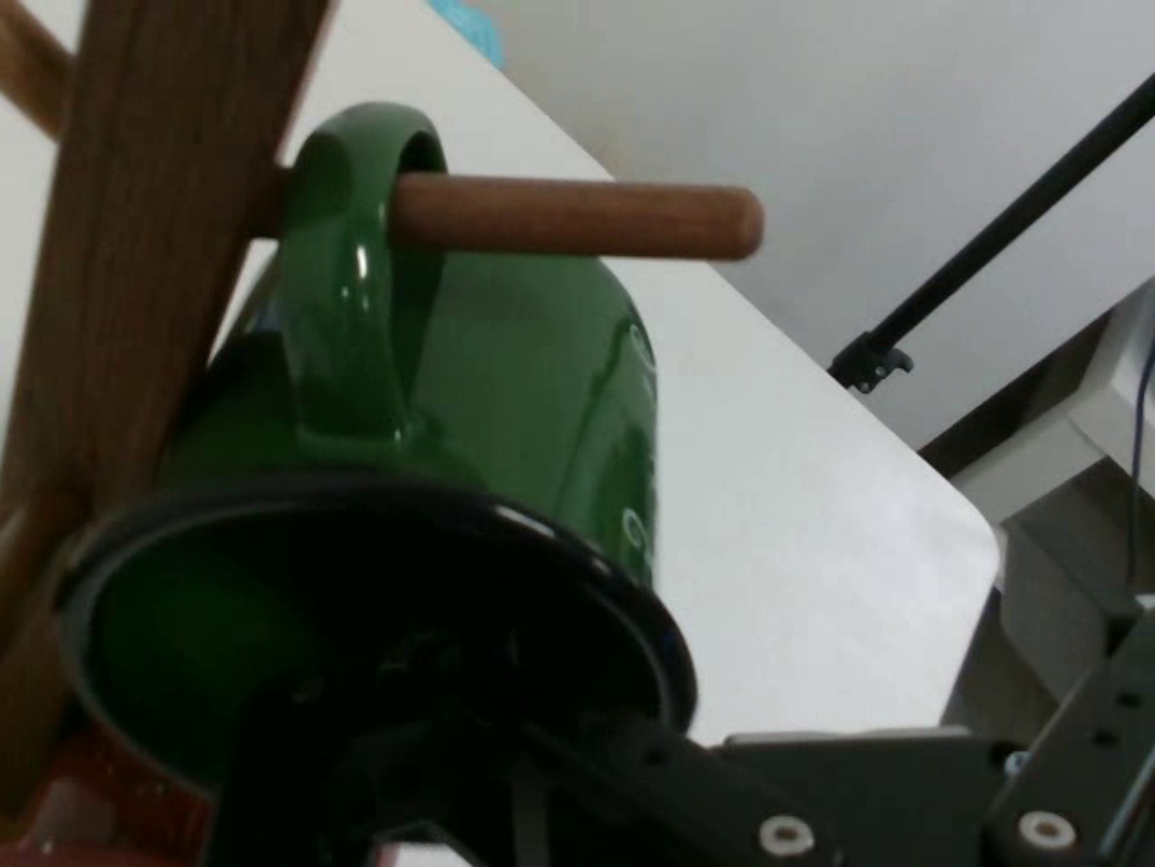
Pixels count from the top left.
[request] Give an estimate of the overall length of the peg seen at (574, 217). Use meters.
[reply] 0.048 m
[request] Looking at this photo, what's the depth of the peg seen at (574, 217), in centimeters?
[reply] 14.0 cm
